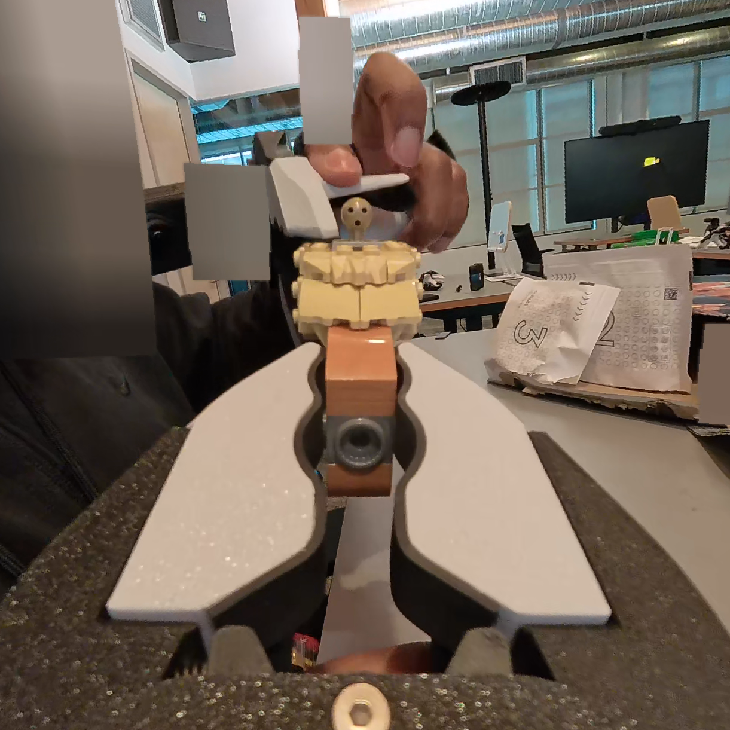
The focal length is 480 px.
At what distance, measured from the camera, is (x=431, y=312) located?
2.037 metres

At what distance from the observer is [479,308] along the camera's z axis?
79.82 inches

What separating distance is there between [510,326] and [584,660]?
1.820 feet

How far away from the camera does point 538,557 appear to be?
70mm

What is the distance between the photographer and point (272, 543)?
0.232ft

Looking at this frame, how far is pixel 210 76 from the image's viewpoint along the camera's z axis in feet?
13.725

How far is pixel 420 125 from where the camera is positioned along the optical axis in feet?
0.725

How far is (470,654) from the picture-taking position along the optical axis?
0.057 meters

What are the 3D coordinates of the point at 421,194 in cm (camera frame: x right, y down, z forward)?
(2.8, -8.4, 24.4)

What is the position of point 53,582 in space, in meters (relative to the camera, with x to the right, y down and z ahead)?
(-0.043, 0.030, 0.064)

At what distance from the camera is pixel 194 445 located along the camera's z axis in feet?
0.293

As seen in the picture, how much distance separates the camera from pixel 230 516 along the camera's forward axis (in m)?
0.075

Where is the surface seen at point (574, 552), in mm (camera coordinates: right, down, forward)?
(31, 28, 71)
